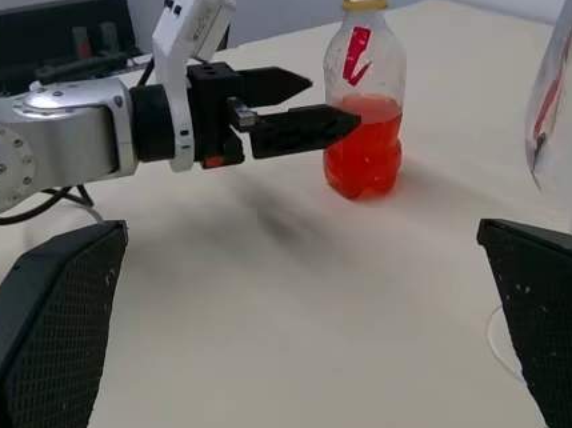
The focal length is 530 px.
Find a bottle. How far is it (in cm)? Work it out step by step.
Location: (366, 56)
Endpoints: (326, 90), (404, 90)
Span in the image = 404 - 326 = 78 px
Real span ≈ 5.5 cm
Depth = focal length × real span / span in the image = 530 × 5.5 / 78 = 37.4 cm
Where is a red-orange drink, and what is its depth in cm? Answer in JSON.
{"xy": [362, 166], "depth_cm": 38.0}
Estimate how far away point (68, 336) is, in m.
0.073
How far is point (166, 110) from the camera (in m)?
0.311
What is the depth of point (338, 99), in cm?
36.6
